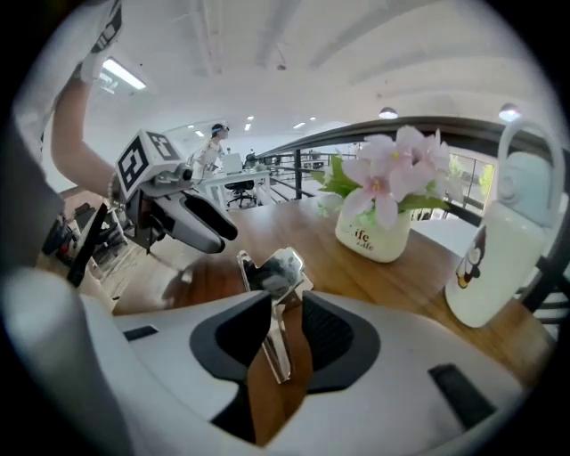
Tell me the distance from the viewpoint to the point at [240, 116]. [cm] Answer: 352.5 centimeters
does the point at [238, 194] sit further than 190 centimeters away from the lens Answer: Yes
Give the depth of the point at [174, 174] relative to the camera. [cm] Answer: 15.4 centimeters
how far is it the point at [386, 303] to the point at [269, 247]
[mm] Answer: 199 millimeters
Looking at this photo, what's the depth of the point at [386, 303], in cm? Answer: 12.2 centimeters
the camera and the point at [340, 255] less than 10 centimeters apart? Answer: No
